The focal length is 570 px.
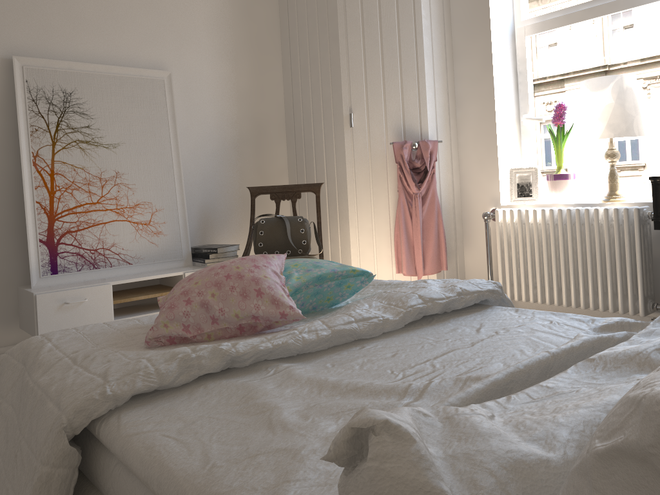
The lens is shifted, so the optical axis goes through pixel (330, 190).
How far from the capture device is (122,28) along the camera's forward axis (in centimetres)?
326

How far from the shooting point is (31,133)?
2.87 metres

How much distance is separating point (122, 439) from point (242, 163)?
293 cm

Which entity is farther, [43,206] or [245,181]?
[245,181]

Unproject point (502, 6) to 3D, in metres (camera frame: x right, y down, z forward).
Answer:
(1.07, -1.14, 3.53)

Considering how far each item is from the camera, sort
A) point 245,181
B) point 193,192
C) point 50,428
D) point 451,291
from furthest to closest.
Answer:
point 245,181
point 193,192
point 451,291
point 50,428

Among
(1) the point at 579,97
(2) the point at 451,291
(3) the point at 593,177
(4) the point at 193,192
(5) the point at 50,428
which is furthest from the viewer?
(4) the point at 193,192

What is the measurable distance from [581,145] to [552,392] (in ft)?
9.18

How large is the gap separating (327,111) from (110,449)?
9.50 feet

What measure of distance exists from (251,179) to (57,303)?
4.83ft

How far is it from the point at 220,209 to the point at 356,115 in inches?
41.2

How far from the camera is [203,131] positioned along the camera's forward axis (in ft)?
11.7

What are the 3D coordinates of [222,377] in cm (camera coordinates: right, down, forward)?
(-21, 36, 110)

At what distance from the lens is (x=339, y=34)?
352cm

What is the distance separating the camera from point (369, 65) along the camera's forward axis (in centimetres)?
350

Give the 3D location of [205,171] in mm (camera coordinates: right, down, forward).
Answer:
(-782, -116, 3565)

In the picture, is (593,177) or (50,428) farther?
(593,177)

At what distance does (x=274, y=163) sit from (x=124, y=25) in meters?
1.28

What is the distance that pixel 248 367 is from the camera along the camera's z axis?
3.81 feet

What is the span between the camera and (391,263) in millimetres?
3497

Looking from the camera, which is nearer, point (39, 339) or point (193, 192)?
point (39, 339)

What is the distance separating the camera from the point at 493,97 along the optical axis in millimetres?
3448

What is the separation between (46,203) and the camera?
2865 mm
